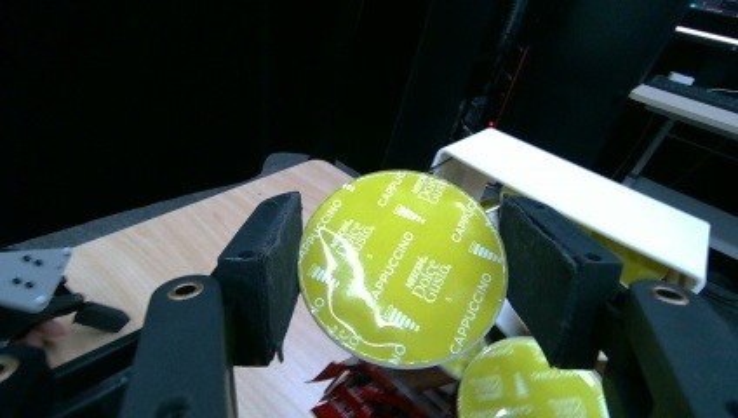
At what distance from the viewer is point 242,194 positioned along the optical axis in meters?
0.557

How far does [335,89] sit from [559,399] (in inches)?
55.05

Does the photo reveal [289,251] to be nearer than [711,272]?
Yes

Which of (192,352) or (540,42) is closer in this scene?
(192,352)

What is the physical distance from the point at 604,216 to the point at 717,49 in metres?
1.634

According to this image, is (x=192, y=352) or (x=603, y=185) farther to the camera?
(x=603, y=185)

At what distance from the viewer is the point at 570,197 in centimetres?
20.1

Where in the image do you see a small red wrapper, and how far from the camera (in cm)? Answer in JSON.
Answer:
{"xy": [348, 392], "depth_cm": 25.0}

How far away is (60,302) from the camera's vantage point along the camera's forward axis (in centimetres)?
31.2

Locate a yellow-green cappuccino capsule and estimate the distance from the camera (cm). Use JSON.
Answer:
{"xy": [401, 265], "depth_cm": 9.4}

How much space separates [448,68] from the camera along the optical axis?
134.2 cm

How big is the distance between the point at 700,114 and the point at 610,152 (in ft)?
1.795

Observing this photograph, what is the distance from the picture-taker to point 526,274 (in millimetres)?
88

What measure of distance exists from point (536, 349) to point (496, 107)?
72.81 inches

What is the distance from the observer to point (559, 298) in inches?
2.97

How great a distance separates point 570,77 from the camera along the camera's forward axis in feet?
4.680

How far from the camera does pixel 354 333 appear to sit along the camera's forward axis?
0.088 m

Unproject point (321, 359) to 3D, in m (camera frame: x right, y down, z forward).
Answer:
(-0.046, 0.148, 0.371)

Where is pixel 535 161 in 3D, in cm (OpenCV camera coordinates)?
(10.2, -2.9, 23.0)
